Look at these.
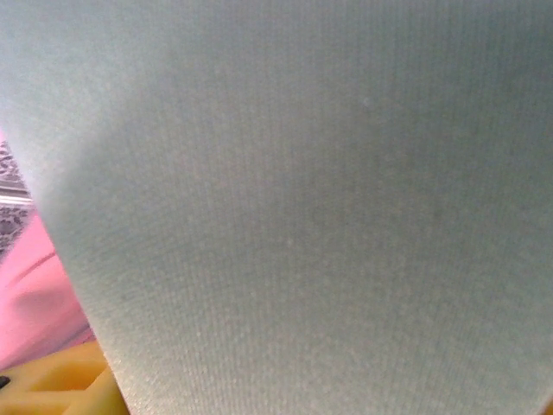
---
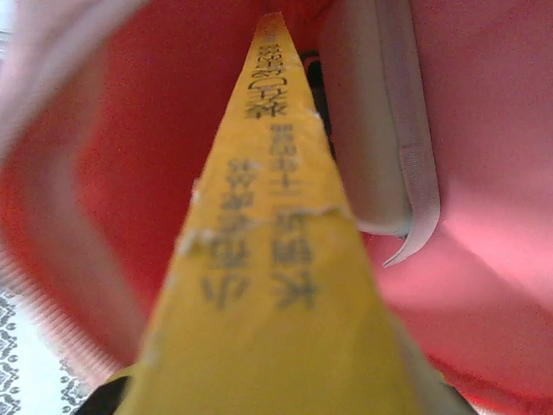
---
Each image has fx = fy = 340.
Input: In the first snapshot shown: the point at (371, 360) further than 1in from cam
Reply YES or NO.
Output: YES
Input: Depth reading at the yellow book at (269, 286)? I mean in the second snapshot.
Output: 2.1in
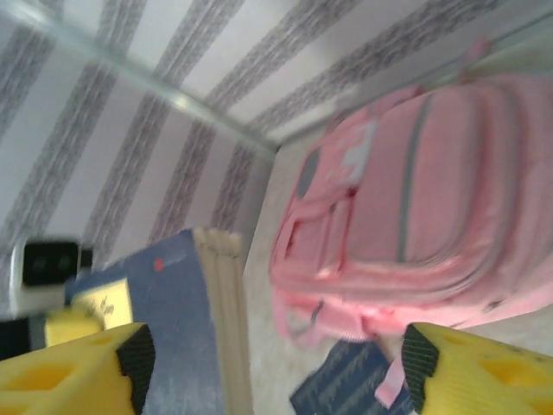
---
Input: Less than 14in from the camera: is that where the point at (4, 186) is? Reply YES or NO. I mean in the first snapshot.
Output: NO
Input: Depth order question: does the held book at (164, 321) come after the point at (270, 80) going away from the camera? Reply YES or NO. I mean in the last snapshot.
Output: NO
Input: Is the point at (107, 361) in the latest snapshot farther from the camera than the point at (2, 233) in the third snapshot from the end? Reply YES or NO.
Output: NO
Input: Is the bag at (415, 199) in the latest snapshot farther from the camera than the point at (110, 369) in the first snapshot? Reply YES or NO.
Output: YES
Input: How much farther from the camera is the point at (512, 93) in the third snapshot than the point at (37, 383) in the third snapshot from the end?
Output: 11.1in
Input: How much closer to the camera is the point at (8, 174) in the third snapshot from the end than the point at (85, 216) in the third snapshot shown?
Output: 4.8in
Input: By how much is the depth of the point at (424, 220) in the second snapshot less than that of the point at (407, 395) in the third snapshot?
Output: 7.3in
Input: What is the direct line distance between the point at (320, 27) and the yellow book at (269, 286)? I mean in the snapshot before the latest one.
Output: 9.5in
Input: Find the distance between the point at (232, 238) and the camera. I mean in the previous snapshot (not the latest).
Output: 2.4in
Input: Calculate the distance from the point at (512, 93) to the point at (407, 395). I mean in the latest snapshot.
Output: 14.0in
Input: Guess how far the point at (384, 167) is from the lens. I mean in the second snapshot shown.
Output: 8.6in
